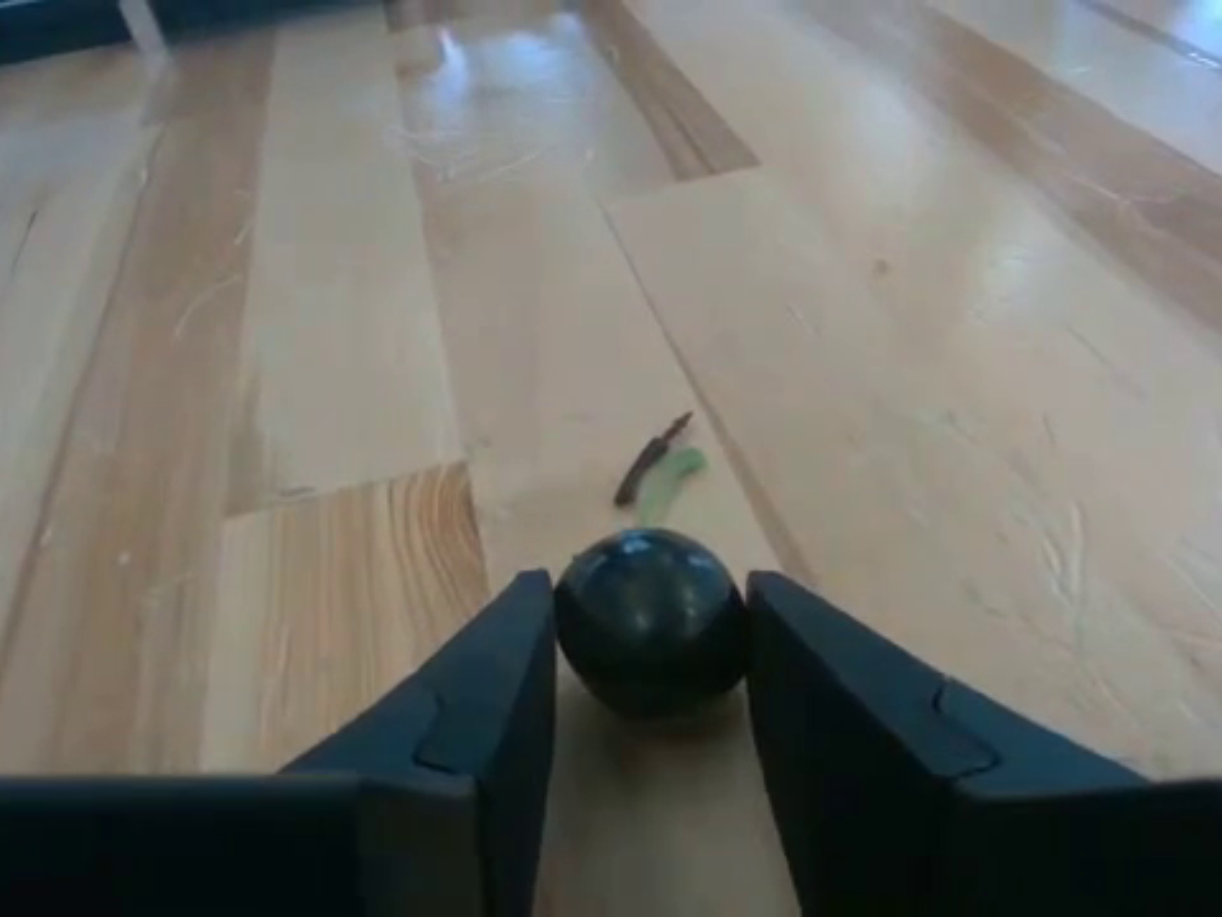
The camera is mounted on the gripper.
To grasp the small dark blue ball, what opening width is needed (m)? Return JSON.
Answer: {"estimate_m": 0.023}
